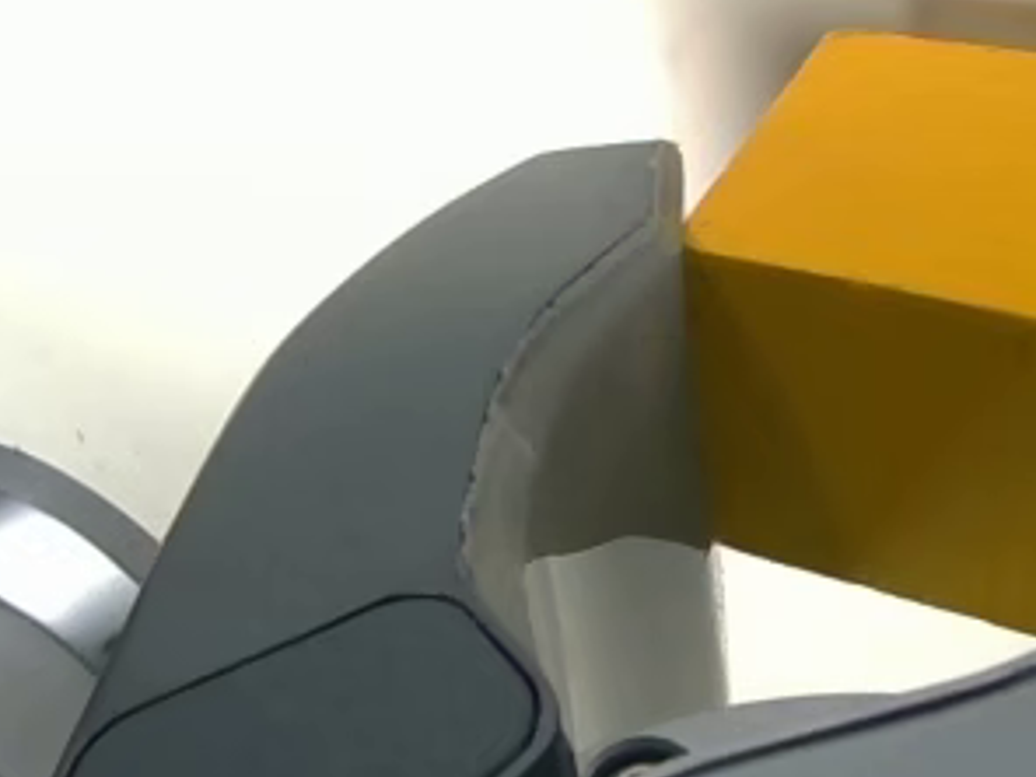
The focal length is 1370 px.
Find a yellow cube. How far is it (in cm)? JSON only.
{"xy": [946, 323], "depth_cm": 10.2}
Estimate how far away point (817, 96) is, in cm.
12.4
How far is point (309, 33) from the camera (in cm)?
20.4
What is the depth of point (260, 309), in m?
0.252
